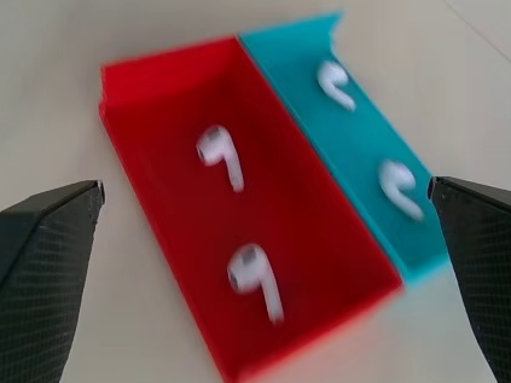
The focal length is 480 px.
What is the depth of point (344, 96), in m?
0.299
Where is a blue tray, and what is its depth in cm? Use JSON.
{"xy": [353, 141], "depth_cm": 28.7}
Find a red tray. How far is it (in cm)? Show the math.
Position in the image: (162, 172)
Endpoints: (156, 234), (309, 146)
Size in the image = sqrt((309 - 156)^2 + (234 - 146)^2) = 177 px
Physical size ≈ 9.0 cm
Depth = focal length * physical size / size in the image = 480 * 9.0 / 177 = 24.4 cm
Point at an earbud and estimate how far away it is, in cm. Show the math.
Position in the image: (250, 272)
Endpoints: (235, 292), (274, 279)
Size in the image = sqrt((274 - 235)^2 + (292 - 279)^2) = 41 px
Physical size ≈ 1.9 cm
Depth = focal length * physical size / size in the image = 480 * 1.9 / 41 = 22.2 cm
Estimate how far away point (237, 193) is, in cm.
25.5
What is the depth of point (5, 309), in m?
0.062
